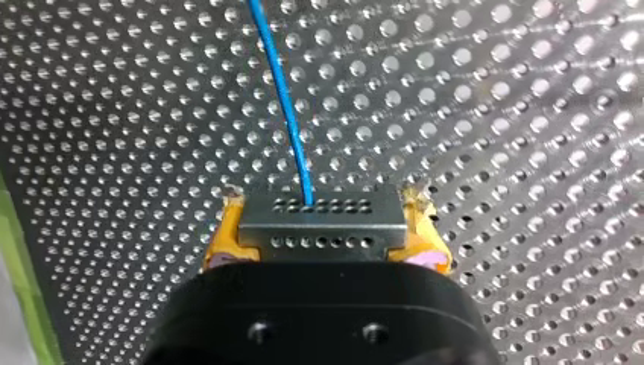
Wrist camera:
Operator: Where in the image do you see a connector, and how far from the camera (in centimetres)? If it isn't there, say 'unknown'.
Robot: x=321, y=228, 12 cm
